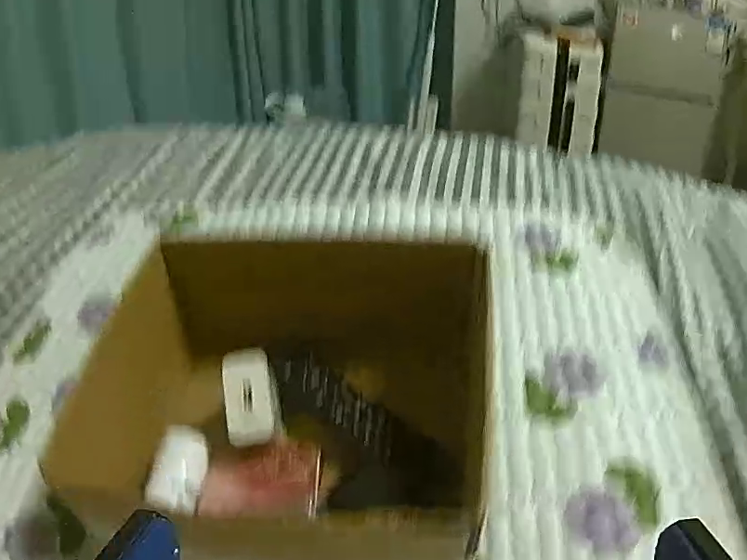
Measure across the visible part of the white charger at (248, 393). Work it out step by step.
True size: about 5.8 cm
Edges: (242, 351), (256, 445)
Apparent size = sqrt((256 - 242)^2 + (445 - 351)^2) = 95 px
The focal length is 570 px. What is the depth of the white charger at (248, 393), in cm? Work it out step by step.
Distance from the camera = focal length * true size / apparent size = 570 * 5.8 / 95 = 34.8 cm
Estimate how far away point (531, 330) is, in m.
0.433
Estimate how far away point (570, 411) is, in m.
0.376
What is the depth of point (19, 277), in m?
0.431
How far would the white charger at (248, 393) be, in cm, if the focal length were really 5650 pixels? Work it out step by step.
Distance from the camera = focal length * true size / apparent size = 5650 * 5.8 / 95 = 344.9 cm
